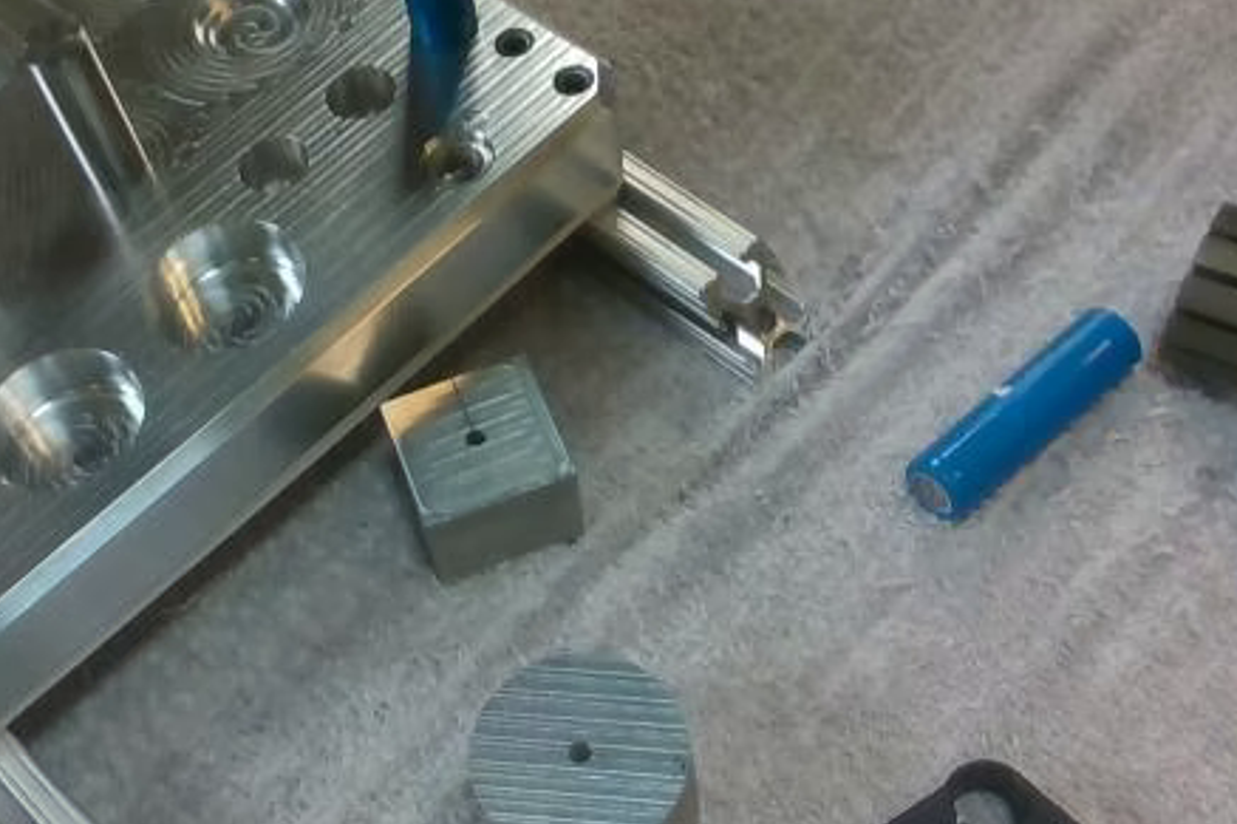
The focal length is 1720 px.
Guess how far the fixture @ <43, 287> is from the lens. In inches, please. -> 17.2in
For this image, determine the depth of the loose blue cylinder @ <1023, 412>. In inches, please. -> 16.6in
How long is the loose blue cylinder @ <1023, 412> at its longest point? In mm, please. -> 69mm
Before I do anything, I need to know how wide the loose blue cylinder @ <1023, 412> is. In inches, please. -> 0.7in
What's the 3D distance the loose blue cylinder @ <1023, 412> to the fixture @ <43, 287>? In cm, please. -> 24.5cm
